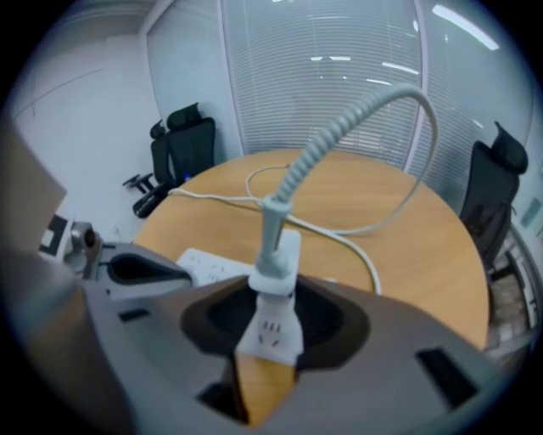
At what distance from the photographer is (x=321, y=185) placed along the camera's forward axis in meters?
0.335

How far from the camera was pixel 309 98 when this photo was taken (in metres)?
0.513

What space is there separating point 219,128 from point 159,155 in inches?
30.67

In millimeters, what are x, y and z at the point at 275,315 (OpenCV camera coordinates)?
(2, 100, 109)

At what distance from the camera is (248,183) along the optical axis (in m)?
0.375

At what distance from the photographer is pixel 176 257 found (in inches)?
7.47

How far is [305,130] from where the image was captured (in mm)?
640

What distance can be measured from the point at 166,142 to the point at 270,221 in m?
1.387

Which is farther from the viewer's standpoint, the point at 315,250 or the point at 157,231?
the point at 157,231

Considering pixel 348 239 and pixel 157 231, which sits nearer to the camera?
pixel 348 239

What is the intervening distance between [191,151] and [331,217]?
3.678 ft

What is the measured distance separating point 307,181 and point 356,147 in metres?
0.488

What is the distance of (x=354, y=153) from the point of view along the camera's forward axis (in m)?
0.598

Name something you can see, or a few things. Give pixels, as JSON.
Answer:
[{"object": "charger", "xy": [277, 294]}]

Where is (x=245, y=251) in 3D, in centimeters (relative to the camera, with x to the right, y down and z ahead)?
(-4.5, 5.8, 19.6)

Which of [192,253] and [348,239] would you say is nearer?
[192,253]

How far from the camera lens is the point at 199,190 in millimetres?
384

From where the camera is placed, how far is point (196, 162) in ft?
2.946
